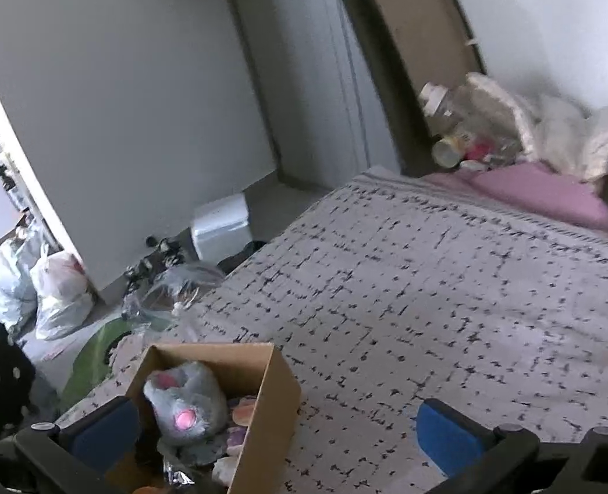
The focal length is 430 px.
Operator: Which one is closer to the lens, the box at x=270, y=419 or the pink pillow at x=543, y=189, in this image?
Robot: box
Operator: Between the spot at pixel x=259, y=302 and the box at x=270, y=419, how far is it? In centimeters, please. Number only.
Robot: 23.5
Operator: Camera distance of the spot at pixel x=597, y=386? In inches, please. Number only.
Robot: 13.4
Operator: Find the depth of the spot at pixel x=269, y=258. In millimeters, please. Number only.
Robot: 638
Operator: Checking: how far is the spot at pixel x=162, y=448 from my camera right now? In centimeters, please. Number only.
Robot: 37.6
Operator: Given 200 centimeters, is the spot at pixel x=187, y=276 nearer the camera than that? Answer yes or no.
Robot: Yes.
